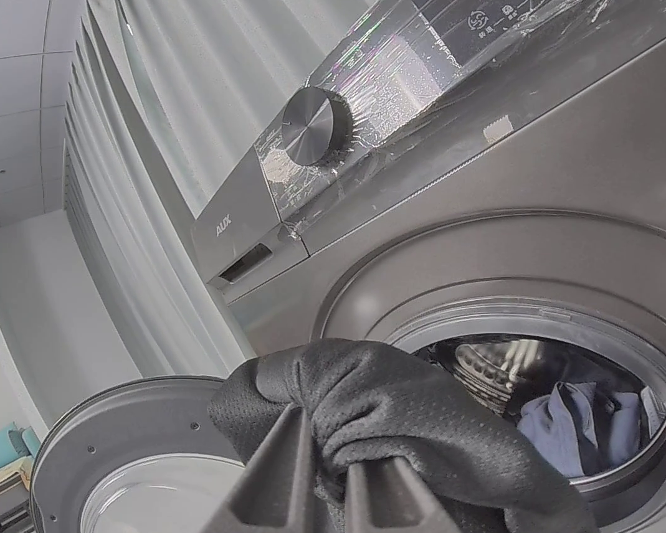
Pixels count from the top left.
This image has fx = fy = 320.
Question: the depth at the spot at pixel (580, 144)? Answer in a sentence.
Answer: The distance between the lens and the spot at pixel (580, 144) is 14.0 cm.

Question: distance from camera to the spot at pixel (107, 104)? Answer in a sentence.
Answer: The spot at pixel (107, 104) sits 139.3 cm from the camera.

Question: Depth-wise, which is further back, the spot at pixel (510, 397) or the spot at pixel (484, 275)? Answer in a sentence.
Answer: Measured from the camera, the farther of the spot at pixel (510, 397) and the spot at pixel (484, 275) is the spot at pixel (510, 397).

